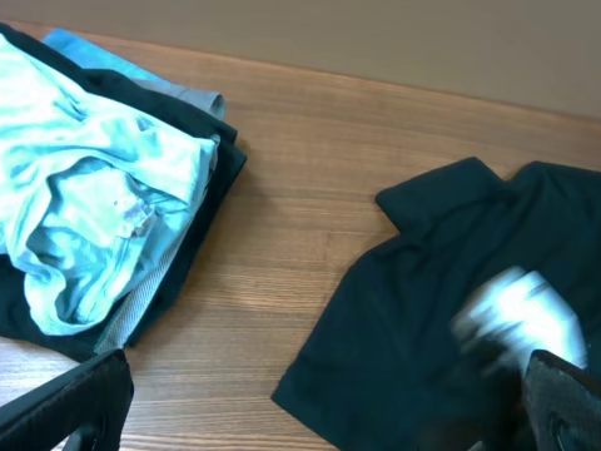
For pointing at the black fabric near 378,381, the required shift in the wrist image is down.
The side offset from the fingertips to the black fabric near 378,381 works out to 4.9 cm right.
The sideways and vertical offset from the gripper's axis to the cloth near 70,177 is 19.6 cm left and 2.8 cm down.
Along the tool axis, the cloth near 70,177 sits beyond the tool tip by 21.7 cm.
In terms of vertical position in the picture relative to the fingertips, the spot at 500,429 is further down.
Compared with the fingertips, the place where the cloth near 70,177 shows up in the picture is higher.
